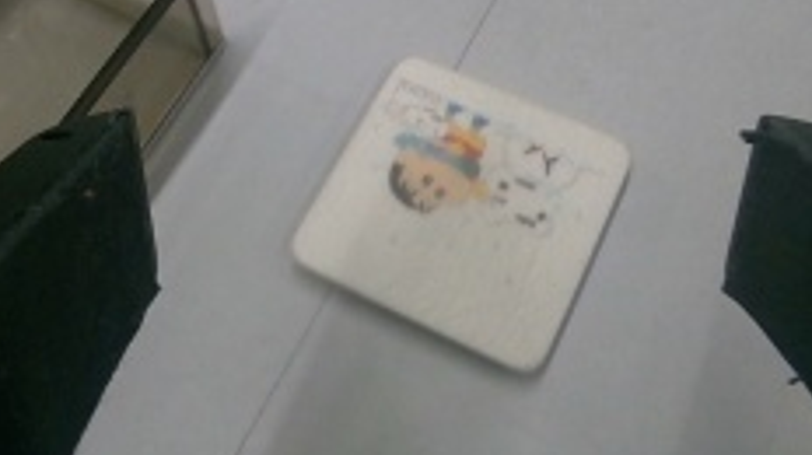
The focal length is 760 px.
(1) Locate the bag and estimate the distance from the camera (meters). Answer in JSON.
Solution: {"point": null, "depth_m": null}
